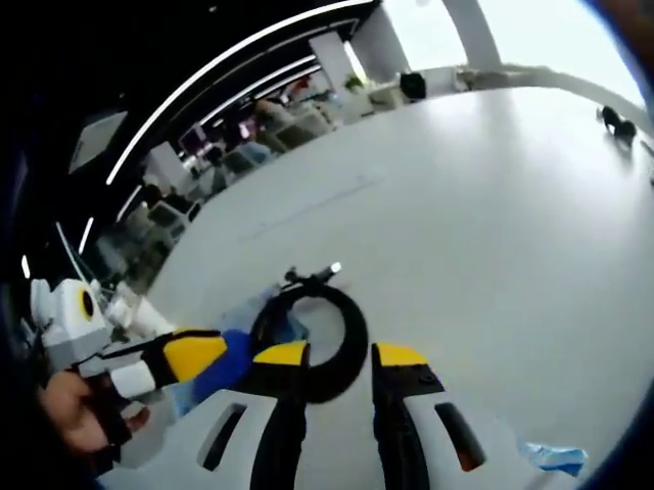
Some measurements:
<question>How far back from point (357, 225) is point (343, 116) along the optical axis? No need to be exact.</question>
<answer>92 inches</answer>
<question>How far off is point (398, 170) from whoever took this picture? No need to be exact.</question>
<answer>13 inches</answer>
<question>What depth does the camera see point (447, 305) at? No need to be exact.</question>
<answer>6 inches</answer>
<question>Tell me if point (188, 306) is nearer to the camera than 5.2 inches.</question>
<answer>No</answer>
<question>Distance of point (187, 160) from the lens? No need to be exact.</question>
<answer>164 inches</answer>
